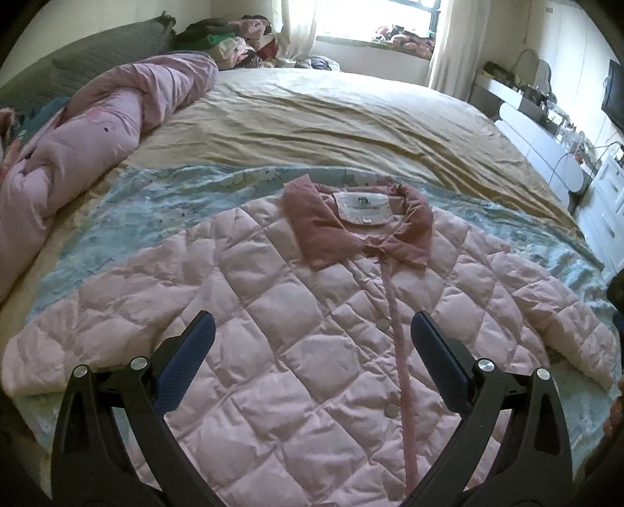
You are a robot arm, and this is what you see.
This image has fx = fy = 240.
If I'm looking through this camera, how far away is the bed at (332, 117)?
In this image, the depth of the bed at (332, 117) is roughly 65.4 cm.
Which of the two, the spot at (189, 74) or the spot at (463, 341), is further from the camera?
Looking at the spot at (189, 74) and the spot at (463, 341), the one further back is the spot at (189, 74).
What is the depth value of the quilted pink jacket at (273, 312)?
Along the camera's viewing axis, the quilted pink jacket at (273, 312) is 26.3 cm out.
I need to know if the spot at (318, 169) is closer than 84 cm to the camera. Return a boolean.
true
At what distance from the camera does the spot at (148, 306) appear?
Looking through the camera, the spot at (148, 306) is about 23.2 cm away.
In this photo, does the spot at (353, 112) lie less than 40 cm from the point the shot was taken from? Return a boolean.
false
